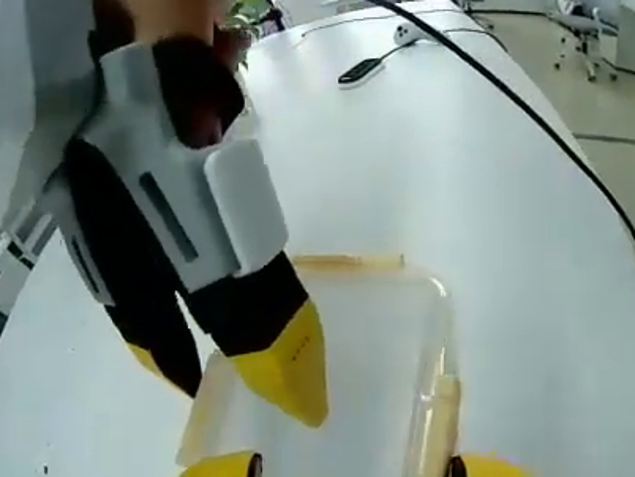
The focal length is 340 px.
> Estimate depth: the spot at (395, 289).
About 23.2 centimeters from the camera.
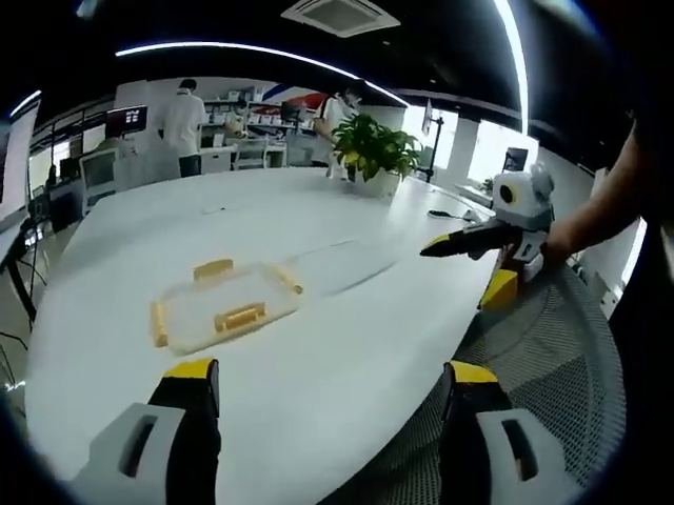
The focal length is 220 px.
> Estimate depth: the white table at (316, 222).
About 52.8 centimeters from the camera.
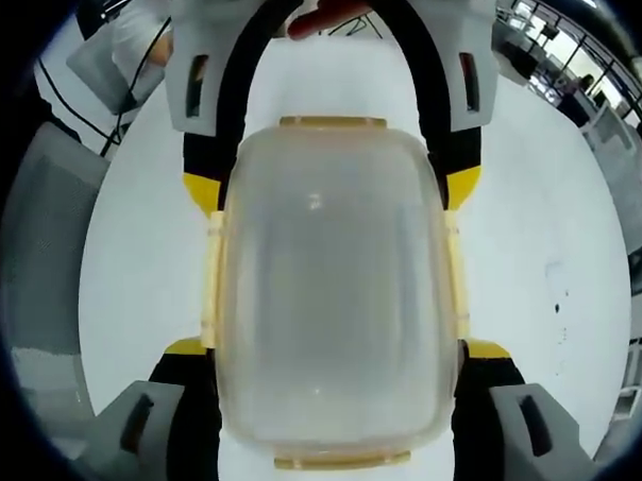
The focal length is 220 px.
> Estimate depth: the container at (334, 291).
About 11.9 centimeters from the camera.
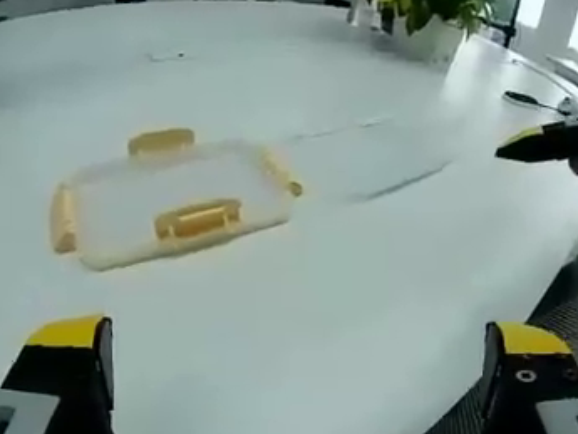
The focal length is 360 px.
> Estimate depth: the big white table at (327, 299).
About 23.2 centimeters from the camera.
